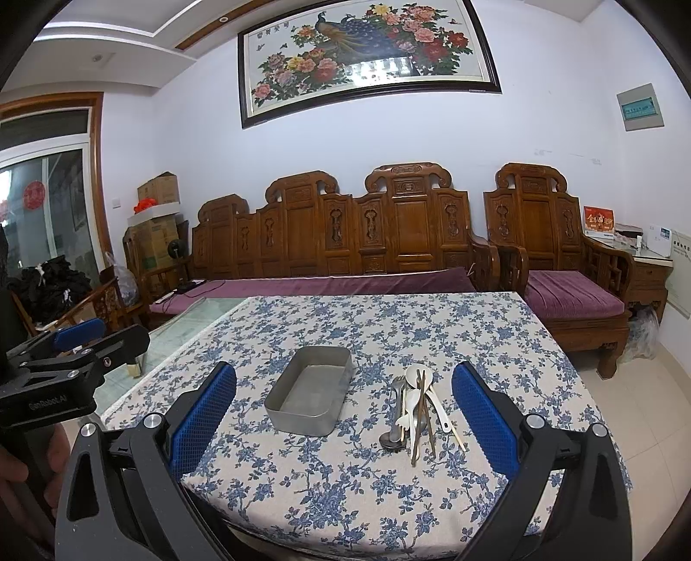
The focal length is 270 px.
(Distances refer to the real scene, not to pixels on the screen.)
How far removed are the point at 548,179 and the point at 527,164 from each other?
165 millimetres

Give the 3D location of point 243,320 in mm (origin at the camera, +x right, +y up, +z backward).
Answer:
(-354, -102, -886)

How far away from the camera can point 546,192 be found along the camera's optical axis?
1.196 m

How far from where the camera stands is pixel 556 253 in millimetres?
1220

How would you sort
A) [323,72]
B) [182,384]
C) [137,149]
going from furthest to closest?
1. [137,149]
2. [323,72]
3. [182,384]

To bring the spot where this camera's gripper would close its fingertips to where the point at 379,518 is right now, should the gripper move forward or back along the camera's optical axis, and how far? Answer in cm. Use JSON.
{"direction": "forward", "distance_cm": 11.7}

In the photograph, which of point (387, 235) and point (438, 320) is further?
point (387, 235)

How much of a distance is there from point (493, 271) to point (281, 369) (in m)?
0.805

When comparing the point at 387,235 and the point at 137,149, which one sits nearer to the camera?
the point at 387,235

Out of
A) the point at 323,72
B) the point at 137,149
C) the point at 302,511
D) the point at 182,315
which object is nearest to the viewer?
the point at 302,511

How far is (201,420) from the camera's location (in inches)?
3.05

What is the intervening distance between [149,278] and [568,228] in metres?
2.927

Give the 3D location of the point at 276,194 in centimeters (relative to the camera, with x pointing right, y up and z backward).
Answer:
(-46.8, 66.6, -171.4)

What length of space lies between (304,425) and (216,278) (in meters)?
1.850

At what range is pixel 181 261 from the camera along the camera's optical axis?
184.2 centimetres

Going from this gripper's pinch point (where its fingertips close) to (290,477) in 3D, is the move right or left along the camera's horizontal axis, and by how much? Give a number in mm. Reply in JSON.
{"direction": "left", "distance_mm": 83}

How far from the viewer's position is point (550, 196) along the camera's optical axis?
118.8cm

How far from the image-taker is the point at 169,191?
6.153 ft

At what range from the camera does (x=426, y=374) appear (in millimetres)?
496

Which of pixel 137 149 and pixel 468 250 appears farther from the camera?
pixel 137 149

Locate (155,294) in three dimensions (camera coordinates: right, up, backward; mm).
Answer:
(-1396, -27, -1617)

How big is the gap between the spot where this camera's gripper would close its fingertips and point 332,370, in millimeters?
466

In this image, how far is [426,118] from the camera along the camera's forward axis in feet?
4.306

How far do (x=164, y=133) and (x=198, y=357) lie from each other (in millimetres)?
2453

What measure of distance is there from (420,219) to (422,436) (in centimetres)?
132.4

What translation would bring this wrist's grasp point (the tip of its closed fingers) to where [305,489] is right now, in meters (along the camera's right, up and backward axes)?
(-0.056, -0.249, -0.173)

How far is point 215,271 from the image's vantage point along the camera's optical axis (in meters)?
1.942
